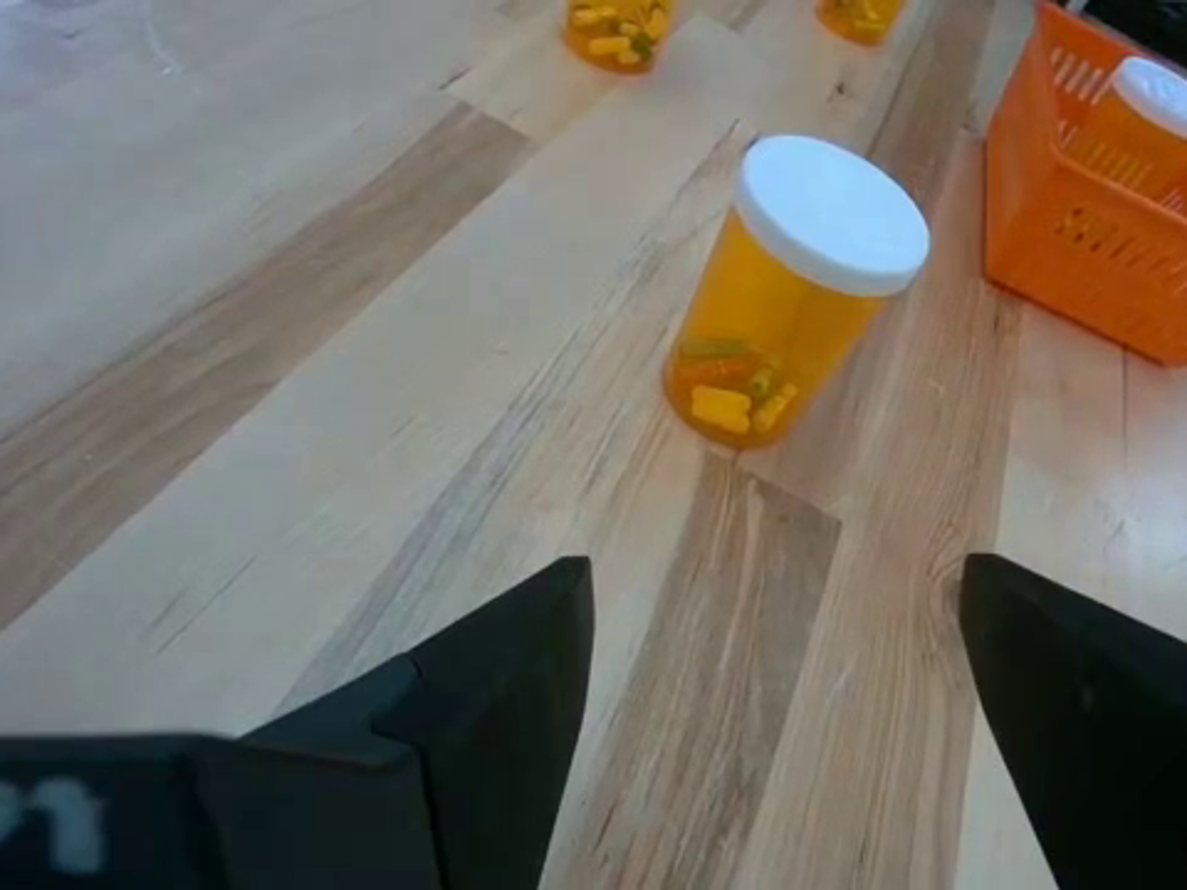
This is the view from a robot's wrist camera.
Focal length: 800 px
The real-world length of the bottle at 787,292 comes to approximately 0.077 meters.
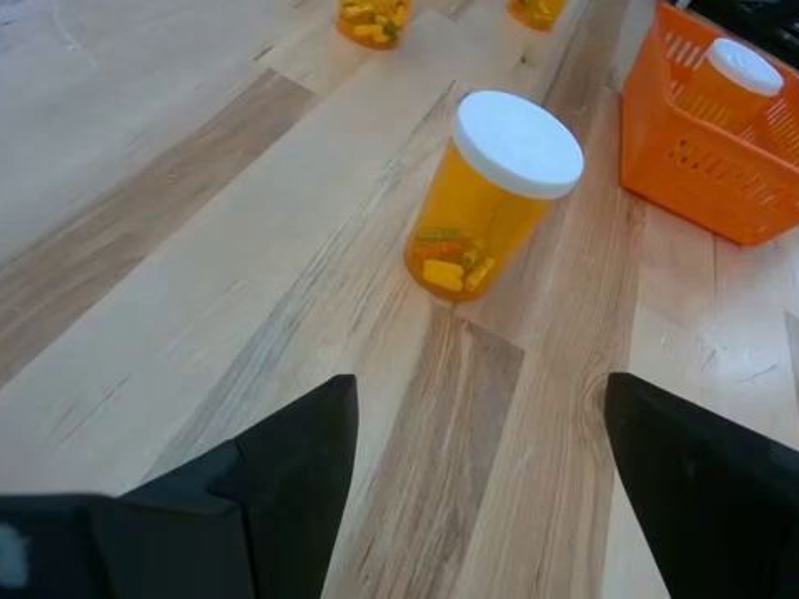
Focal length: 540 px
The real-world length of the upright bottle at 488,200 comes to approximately 0.077 meters.
